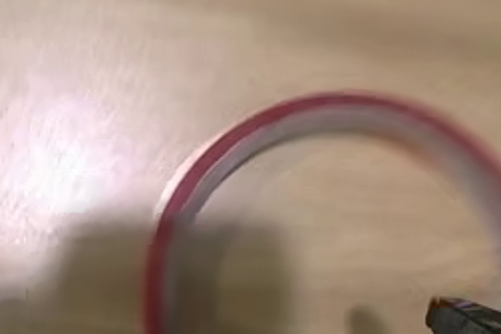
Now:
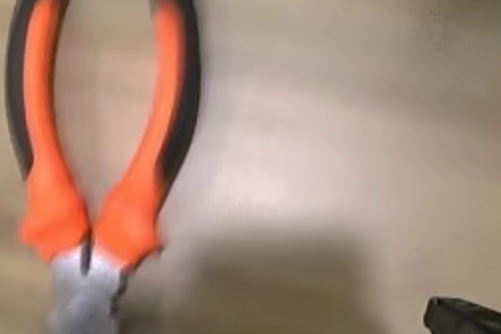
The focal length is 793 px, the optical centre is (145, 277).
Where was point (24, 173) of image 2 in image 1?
out of view
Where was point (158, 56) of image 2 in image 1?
out of view
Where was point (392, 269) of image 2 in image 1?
out of view
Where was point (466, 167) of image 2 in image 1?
out of view
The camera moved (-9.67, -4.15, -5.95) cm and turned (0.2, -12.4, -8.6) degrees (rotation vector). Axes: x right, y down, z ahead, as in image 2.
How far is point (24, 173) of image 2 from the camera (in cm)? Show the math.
In image 1: out of view, so can't triangulate
Estimated depth ≈ 25.2 cm
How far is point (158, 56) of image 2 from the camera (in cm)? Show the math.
In image 1: out of view, so can't triangulate
Estimated depth ≈ 25.3 cm
